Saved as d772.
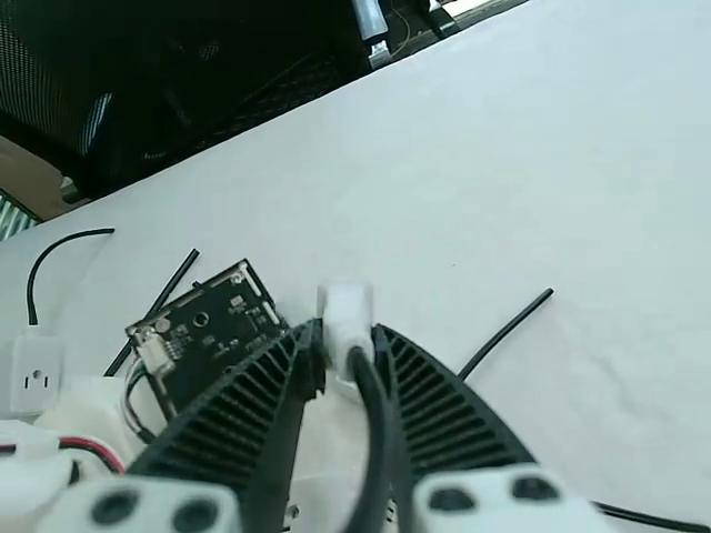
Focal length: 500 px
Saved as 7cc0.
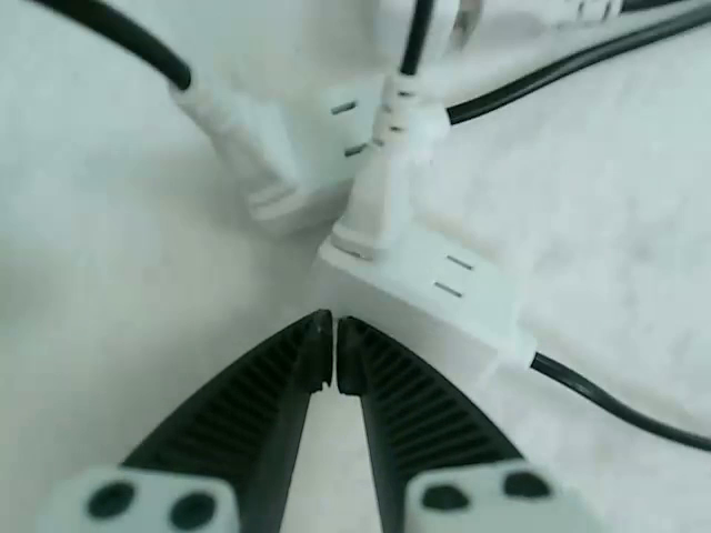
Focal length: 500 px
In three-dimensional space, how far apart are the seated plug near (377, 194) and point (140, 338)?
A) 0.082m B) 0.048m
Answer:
A)
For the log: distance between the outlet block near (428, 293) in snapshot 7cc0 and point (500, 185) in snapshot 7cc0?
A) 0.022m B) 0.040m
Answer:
B)
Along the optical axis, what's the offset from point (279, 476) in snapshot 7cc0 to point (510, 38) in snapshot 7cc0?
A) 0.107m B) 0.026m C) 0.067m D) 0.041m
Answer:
D)
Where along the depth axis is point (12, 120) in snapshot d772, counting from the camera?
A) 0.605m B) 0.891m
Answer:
A)
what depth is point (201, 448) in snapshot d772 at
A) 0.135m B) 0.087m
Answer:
B)
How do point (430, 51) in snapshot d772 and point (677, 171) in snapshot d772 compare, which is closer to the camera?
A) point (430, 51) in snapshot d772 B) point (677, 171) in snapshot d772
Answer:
B)
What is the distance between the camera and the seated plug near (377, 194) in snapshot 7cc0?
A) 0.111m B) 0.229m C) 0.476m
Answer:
A)
